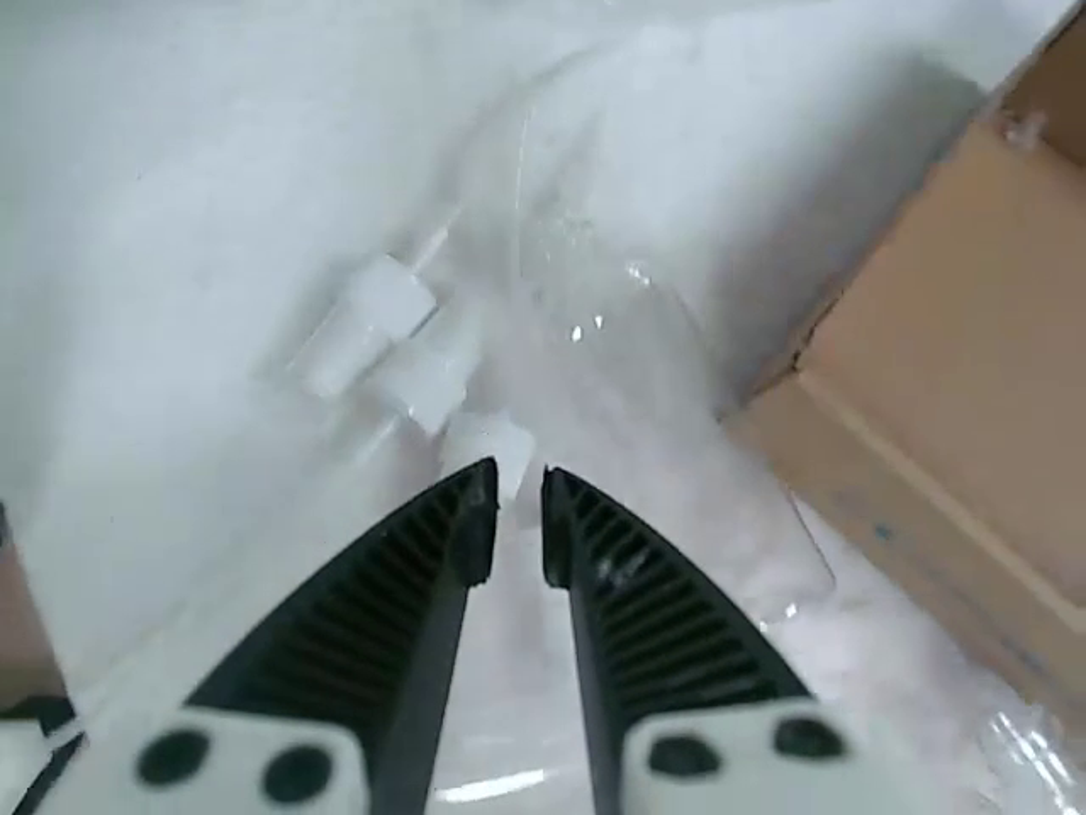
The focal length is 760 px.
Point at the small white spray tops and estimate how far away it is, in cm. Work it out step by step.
Position in the image: (365, 325)
Edge pixels: (301, 377), (416, 275)
Apparent span = sqrt((416 - 301)^2 + (377 - 275)^2) = 154 px
Actual span: about 4.7 cm
Depth = focal length * actual span / apparent span = 760 * 4.7 / 154 = 23.2 cm
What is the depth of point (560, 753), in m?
0.204
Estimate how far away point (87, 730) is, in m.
0.195
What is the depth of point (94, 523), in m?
0.211
